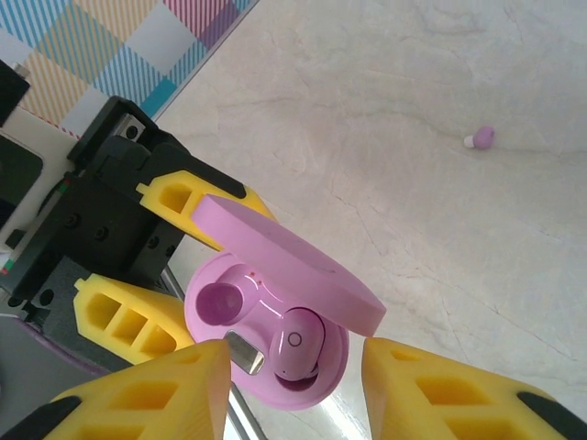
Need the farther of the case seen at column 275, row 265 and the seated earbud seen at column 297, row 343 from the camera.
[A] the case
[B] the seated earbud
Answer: [B] the seated earbud
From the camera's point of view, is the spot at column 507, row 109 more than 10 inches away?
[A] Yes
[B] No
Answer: [A] Yes
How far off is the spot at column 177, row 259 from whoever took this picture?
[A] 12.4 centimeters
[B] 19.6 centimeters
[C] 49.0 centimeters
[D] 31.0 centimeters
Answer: [C] 49.0 centimeters
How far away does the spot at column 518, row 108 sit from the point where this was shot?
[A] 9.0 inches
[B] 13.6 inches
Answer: [B] 13.6 inches
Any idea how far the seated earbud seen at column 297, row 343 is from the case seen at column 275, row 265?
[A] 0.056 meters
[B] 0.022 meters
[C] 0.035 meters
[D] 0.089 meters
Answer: [C] 0.035 meters
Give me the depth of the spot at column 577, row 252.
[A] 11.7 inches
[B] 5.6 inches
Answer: [A] 11.7 inches
